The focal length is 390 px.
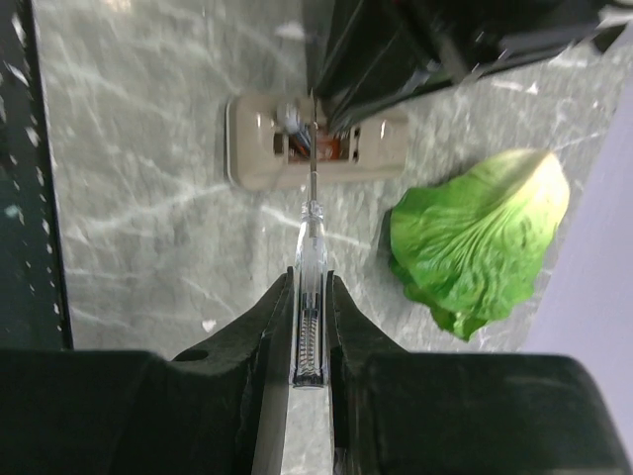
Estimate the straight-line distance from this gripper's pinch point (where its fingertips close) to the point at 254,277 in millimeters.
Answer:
112

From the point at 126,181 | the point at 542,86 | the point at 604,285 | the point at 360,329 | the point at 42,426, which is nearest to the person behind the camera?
the point at 42,426

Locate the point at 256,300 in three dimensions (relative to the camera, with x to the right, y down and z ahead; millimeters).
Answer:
(-45, 44, 262)

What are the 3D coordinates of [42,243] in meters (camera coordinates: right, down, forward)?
(-0.123, 0.004, 0.169)

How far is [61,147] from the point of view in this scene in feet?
0.530

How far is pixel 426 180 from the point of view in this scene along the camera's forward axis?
1.100ft

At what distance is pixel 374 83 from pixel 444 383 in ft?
0.528

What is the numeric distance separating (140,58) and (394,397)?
0.603 feet

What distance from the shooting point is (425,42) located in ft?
0.481

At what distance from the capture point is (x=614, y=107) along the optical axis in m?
0.570

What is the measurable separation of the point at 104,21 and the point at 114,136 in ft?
0.150

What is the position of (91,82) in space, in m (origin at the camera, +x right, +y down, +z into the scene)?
(-0.096, -0.063, 0.160)

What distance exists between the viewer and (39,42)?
145mm

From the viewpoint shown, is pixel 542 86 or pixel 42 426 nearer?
pixel 42 426

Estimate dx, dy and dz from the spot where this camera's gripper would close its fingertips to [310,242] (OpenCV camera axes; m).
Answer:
(0.000, -0.016, -0.003)

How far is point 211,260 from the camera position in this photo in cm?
22.8

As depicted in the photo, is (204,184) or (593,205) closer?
(204,184)

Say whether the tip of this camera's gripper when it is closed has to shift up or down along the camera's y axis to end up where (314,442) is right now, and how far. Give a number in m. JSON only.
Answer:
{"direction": "down", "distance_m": 0.184}

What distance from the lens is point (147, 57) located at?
0.169 metres

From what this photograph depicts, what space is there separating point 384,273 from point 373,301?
28 mm

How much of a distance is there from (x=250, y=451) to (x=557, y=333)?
789 millimetres

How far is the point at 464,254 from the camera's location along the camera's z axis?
0.289 metres

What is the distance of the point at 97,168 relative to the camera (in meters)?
0.173

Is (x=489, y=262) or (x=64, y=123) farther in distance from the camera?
(x=489, y=262)

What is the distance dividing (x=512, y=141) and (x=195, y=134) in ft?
1.128

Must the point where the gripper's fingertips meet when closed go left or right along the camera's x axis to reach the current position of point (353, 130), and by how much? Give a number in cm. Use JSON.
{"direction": "right", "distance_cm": 2.3}

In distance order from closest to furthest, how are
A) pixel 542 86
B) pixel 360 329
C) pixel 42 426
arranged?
1. pixel 42 426
2. pixel 360 329
3. pixel 542 86
